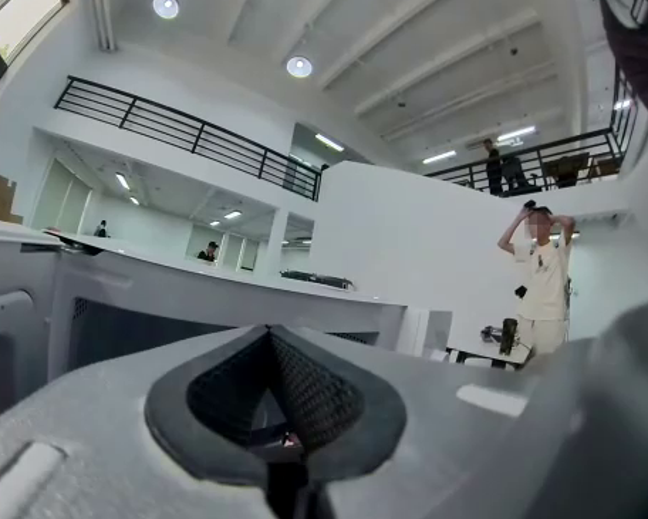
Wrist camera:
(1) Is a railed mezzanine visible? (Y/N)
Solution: Y
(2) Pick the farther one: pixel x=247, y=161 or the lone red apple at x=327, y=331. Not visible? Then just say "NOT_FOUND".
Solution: NOT_FOUND
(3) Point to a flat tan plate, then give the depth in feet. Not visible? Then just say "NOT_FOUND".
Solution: NOT_FOUND
